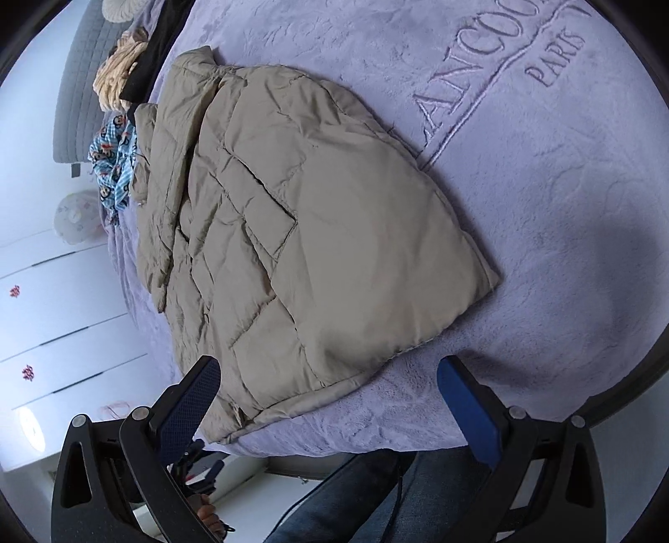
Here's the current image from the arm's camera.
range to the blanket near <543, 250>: 3.3 inches
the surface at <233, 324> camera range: 8.2 inches
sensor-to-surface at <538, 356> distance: 3.7 inches
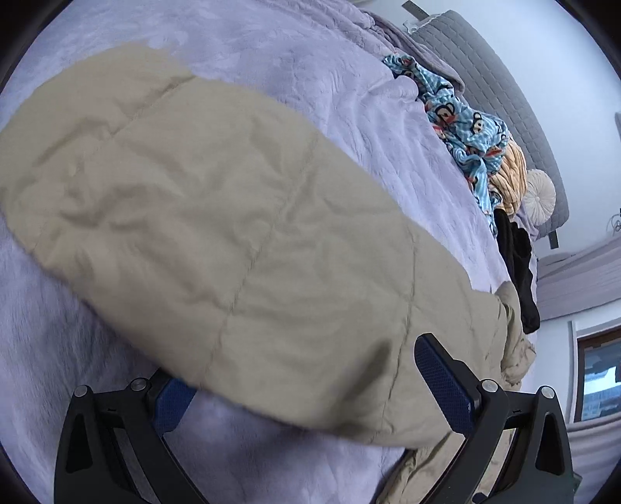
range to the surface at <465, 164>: 14.9 inches
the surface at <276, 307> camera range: 3.7 inches
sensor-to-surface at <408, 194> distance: 9.1 inches
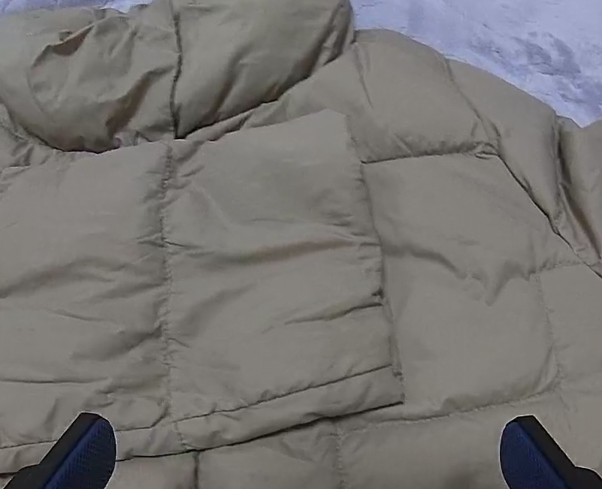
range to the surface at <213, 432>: 6.8 inches
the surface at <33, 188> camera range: 8.3 inches
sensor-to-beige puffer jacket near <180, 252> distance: 8.0 inches
